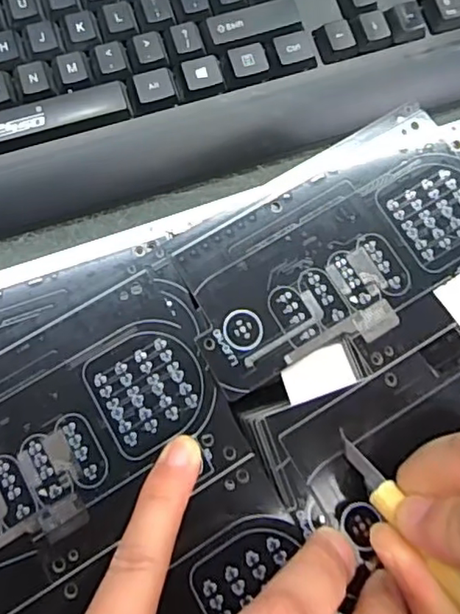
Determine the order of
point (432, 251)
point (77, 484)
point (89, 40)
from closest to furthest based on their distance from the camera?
point (77, 484)
point (432, 251)
point (89, 40)

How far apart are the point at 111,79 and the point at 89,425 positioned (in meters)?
0.15

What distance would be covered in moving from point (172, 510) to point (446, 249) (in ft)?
0.43

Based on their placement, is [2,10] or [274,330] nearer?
[274,330]

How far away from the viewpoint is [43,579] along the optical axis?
0.623 ft

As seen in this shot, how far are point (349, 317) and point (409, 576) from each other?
7.5cm

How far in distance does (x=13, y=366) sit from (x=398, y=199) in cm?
15.1

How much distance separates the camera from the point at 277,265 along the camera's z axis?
211 mm

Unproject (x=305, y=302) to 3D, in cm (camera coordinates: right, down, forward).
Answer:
(2.5, -0.3, 21.1)

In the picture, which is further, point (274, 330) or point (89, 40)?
point (89, 40)

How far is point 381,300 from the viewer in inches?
8.49

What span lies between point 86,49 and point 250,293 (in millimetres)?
142

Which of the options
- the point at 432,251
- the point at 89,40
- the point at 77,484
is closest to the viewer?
the point at 77,484

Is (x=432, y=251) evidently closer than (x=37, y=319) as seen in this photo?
No

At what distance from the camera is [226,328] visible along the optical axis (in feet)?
0.68

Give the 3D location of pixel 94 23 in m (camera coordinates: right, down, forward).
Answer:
(-0.064, -0.135, 0.246)

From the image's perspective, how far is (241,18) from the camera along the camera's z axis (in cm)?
26.2

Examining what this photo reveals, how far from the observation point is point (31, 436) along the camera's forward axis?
0.19 metres

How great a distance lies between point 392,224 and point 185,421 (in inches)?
4.02

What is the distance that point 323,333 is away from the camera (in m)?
0.21

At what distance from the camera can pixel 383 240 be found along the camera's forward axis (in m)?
0.22

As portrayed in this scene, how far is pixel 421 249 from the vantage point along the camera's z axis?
0.22 m

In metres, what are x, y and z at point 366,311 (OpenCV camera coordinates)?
(0.046, 0.000, 0.214)
